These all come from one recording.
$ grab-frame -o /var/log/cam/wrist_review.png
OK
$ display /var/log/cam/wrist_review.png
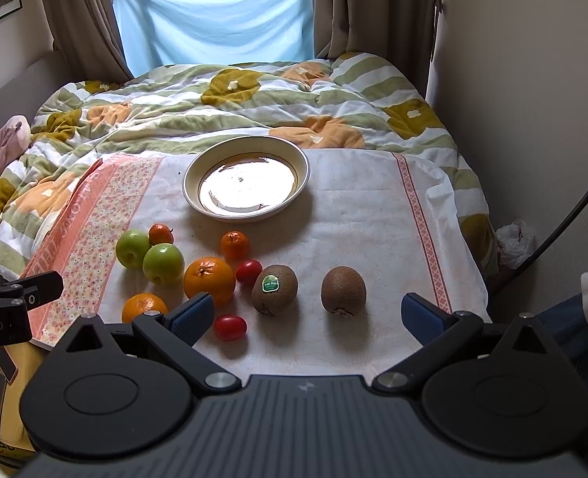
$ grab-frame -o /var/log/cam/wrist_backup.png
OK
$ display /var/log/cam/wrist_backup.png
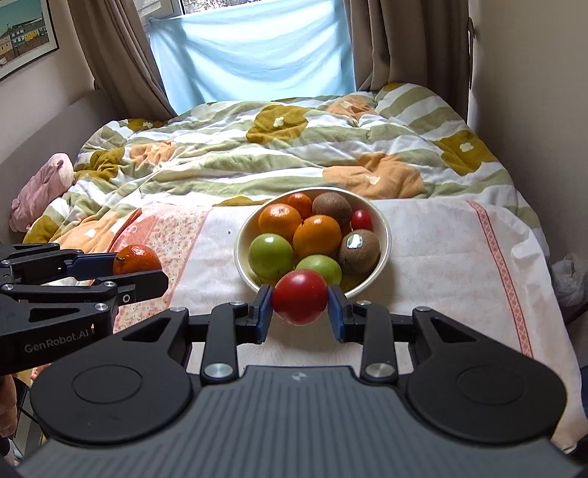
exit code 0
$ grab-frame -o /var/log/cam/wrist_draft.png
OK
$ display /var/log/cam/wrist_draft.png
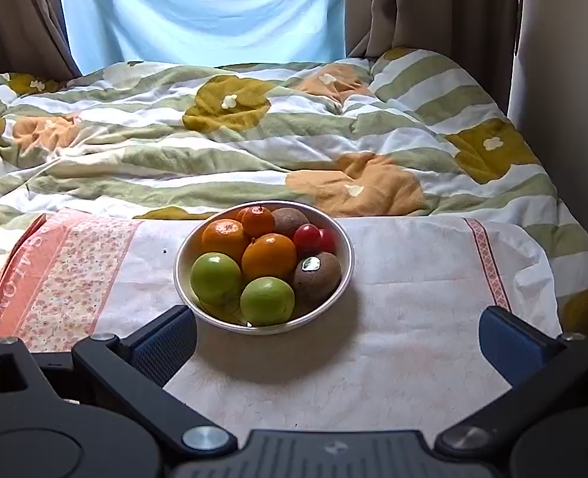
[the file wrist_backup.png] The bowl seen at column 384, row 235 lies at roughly thirty-three centimetres from the camera.
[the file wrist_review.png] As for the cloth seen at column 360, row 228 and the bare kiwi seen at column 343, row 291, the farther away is the cloth.
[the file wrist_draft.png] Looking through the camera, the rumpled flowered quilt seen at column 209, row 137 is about one hundred ten centimetres away.
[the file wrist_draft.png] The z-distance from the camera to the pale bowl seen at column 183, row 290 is forty-seven centimetres.
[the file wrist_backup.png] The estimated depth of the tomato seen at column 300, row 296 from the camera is thirteen centimetres.
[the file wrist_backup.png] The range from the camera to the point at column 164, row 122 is one hundred forty-six centimetres.
